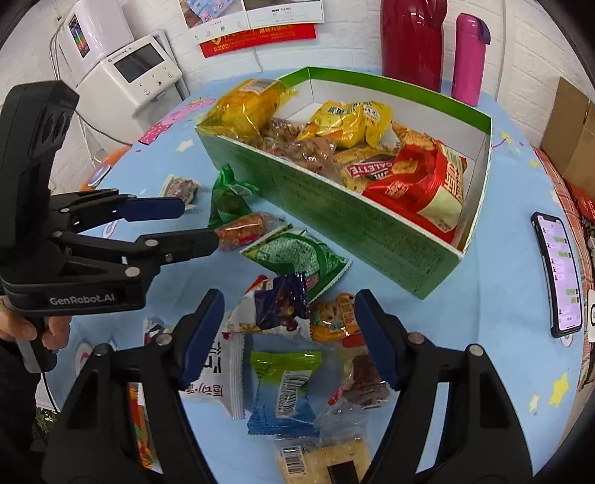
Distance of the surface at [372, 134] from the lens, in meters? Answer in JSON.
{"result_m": 0.204}

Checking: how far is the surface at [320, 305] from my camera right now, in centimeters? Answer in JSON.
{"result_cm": 14.8}

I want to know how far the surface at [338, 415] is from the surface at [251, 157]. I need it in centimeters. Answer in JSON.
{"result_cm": 19.7}

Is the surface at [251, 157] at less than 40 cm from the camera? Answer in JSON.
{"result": true}

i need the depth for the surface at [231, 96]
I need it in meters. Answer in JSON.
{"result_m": 0.197}

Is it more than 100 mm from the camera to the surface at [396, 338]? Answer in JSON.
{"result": false}

